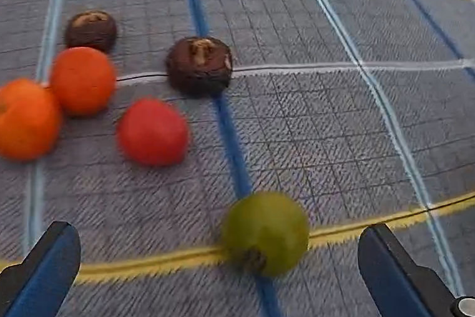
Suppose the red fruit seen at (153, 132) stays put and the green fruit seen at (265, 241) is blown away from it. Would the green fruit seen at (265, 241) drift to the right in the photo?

yes

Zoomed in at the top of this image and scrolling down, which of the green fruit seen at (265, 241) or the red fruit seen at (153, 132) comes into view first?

the red fruit

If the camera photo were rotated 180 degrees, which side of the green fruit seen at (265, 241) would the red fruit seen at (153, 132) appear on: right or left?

right

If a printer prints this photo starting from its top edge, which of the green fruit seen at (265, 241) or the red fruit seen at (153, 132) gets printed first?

the red fruit

